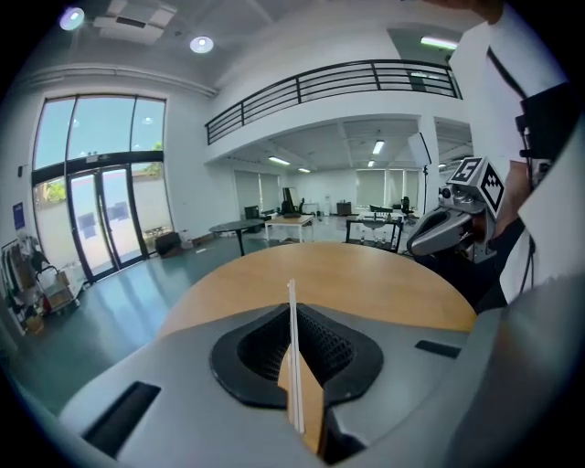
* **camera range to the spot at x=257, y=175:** 5.141 meters.
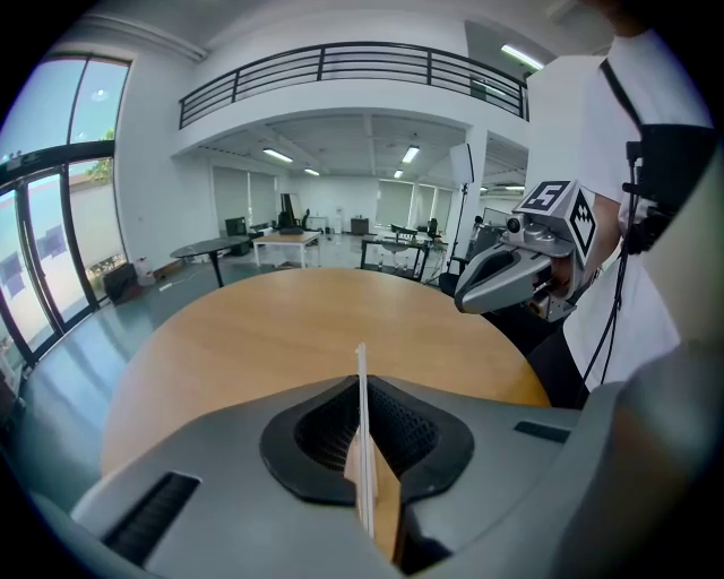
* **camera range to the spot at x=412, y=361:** 0.324 meters.
